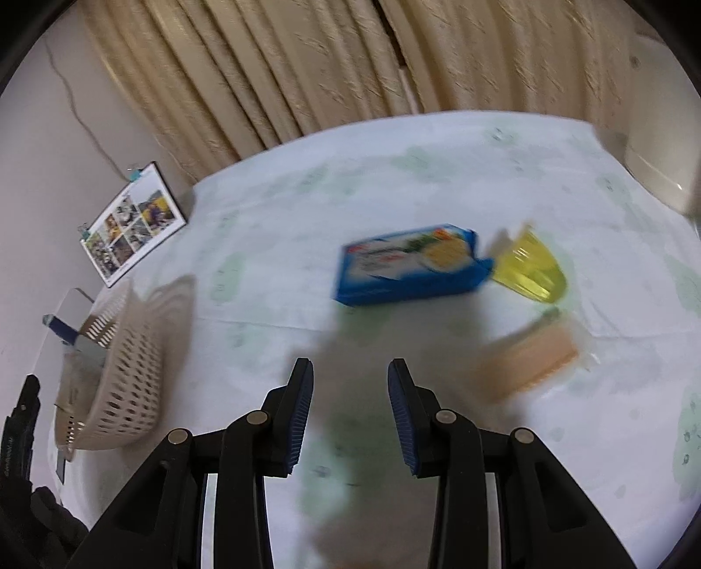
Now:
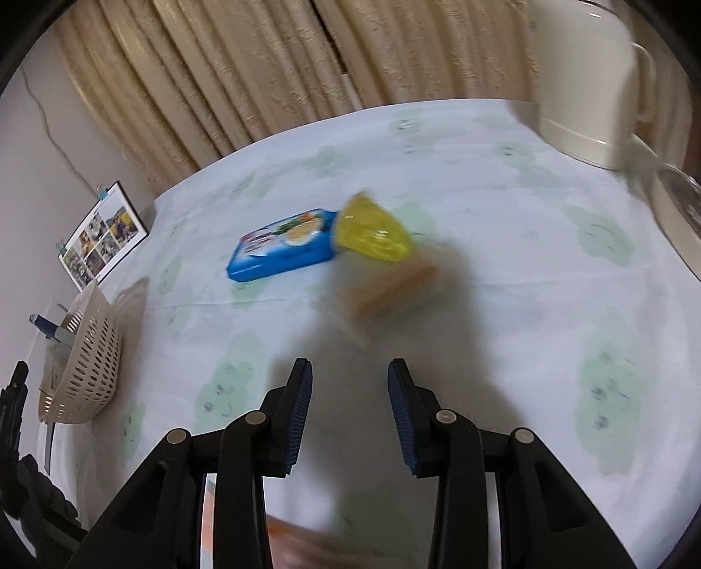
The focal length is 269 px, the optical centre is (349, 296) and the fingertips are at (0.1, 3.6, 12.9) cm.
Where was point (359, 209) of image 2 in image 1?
[527, 243]
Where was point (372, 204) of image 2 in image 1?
[537, 238]
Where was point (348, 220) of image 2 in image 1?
[517, 255]
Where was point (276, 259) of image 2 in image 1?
[412, 285]
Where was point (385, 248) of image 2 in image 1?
[547, 290]
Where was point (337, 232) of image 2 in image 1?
[499, 265]
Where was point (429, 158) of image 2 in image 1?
[542, 180]
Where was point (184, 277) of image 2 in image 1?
[252, 285]
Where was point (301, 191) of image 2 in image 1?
[403, 195]
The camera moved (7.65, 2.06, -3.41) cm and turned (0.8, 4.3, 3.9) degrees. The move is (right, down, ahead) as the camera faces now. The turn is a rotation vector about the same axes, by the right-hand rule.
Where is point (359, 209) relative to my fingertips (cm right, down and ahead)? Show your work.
Same point in image 1: (527, 243)
Lens distortion: too large to triangulate
Estimated depth ≈ 16.2 cm
Right of the camera ≈ 0.6 cm
Down from the camera ≈ -5.5 cm
Offset = (right, down, depth) - fingertips = (0.6, -5.5, 16.2) - (0.1, 3.6, 12.9) = (0.5, -9.1, 3.3) cm
Between the fingers? no
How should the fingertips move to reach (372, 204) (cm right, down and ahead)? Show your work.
Same point in image 1: (537, 238)
Lens distortion: too large to triangulate
Estimated depth ≈ 16.4 cm
Right of the camera ≈ 1.5 cm
Down from the camera ≈ -5.9 cm
Offset = (right, down, depth) - fingertips = (1.5, -5.9, 16.4) - (0.1, 3.6, 12.9) = (1.4, -9.5, 3.5) cm
Between the fingers? no
